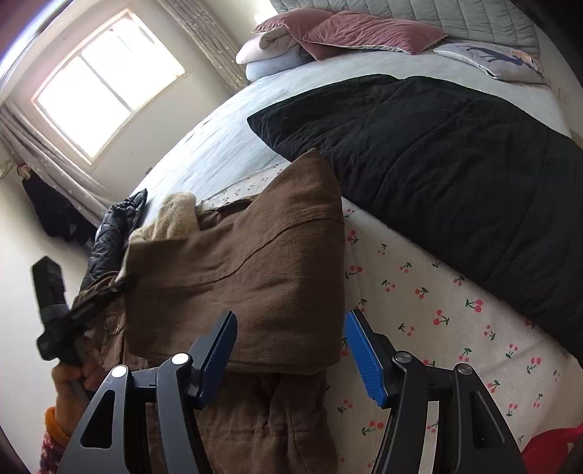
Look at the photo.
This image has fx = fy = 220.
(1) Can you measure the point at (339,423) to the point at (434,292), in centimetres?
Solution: ~15.5 cm
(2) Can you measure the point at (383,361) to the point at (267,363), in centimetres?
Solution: ~10.7 cm
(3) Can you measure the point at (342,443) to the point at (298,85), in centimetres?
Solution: ~102.6 cm
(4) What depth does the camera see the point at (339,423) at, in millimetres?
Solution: ~162 mm
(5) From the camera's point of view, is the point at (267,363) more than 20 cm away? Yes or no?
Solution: no
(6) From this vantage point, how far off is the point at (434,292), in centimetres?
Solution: ~18.6 cm
